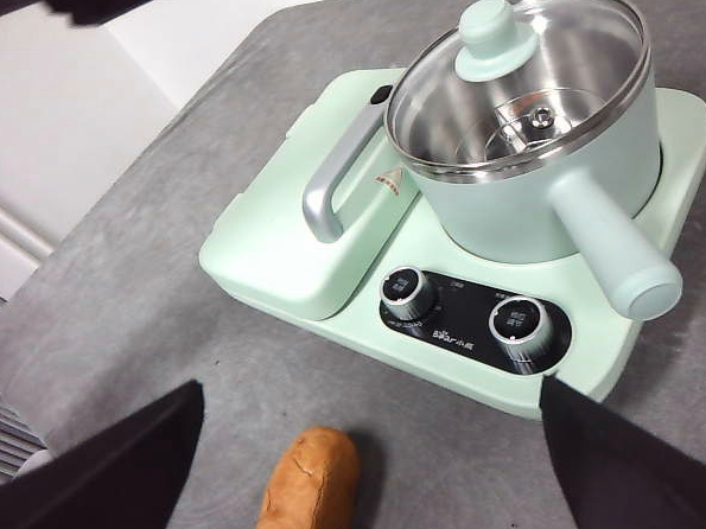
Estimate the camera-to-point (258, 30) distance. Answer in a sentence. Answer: The distance from the camera to point (258, 30) is 1009 mm.
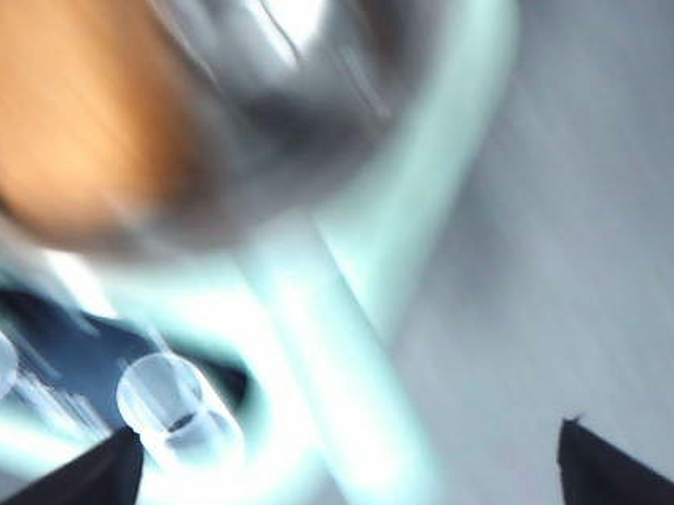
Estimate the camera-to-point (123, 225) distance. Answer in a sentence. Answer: The distance from the camera to point (123, 225) is 193 mm.
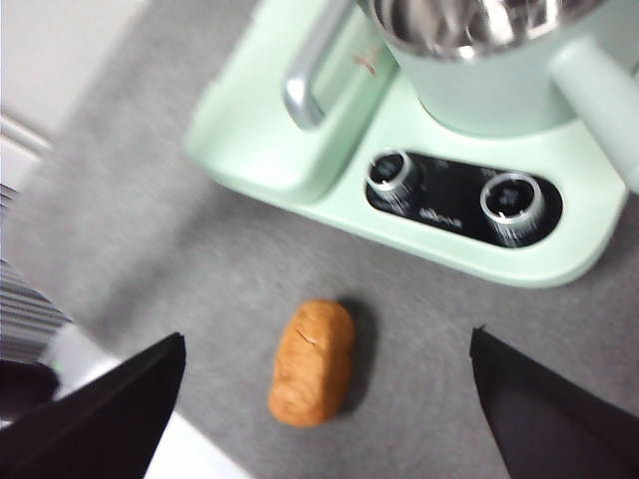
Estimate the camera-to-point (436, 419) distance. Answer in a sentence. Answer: The distance from the camera to point (436, 419) is 303 mm.
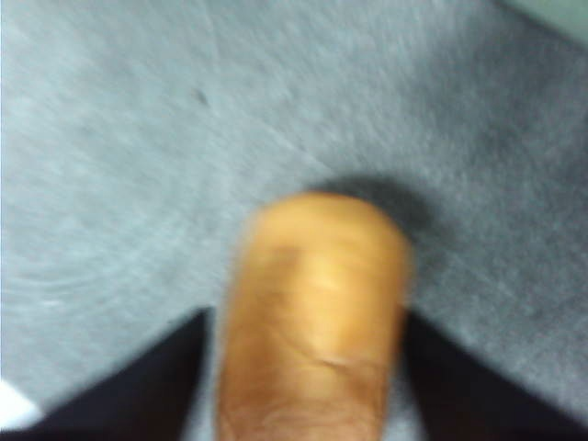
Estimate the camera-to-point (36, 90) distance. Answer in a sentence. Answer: The distance from the camera to point (36, 90) is 151 mm.
